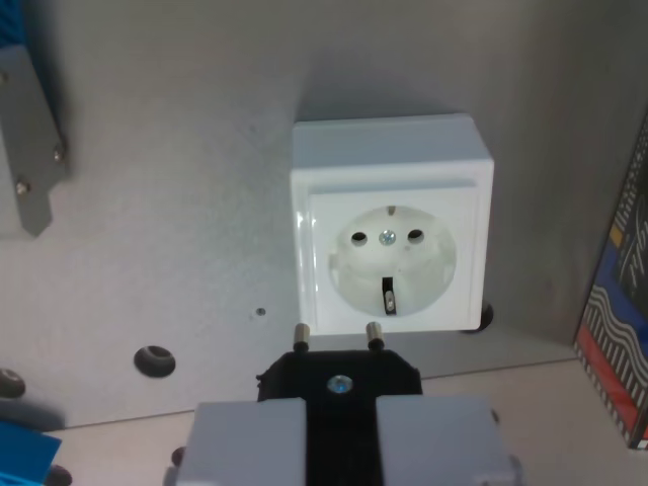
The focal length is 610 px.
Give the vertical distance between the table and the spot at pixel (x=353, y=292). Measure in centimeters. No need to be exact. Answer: The spot at pixel (x=353, y=292) is 5 cm above the table.
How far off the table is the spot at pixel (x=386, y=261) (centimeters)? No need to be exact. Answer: The spot at pixel (x=386, y=261) is 3 cm above the table.
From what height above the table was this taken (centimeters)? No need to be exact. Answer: The lens's height over the table is 22 cm.
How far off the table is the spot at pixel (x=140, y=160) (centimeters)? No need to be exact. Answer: Measured up from the table, the spot at pixel (x=140, y=160) is at 0 cm.
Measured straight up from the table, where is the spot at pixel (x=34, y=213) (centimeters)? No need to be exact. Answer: The spot at pixel (x=34, y=213) is 3 cm above the table.
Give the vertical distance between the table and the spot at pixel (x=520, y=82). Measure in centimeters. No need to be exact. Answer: The spot at pixel (x=520, y=82) is 0 cm above the table.
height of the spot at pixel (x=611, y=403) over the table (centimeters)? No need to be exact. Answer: The spot at pixel (x=611, y=403) is 4 cm above the table.
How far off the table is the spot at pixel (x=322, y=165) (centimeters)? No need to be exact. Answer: Measured up from the table, the spot at pixel (x=322, y=165) is at 4 cm.
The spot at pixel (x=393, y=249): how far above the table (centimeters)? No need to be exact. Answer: Relative to the table, the height of the spot at pixel (x=393, y=249) is 3 cm.
